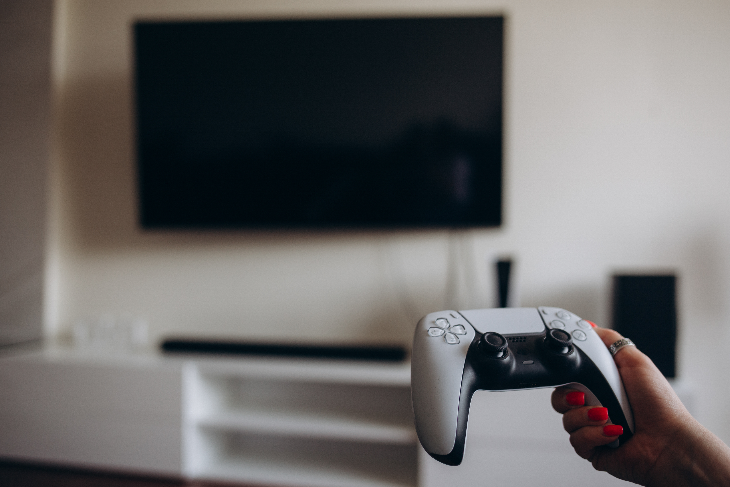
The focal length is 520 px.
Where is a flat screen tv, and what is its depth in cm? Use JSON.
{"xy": [320, 122], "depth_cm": 177.0}
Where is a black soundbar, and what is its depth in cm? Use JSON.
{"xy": [285, 350], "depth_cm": 173.4}
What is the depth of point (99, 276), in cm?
204.2
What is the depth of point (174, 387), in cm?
166.2
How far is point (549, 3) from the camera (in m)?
1.812
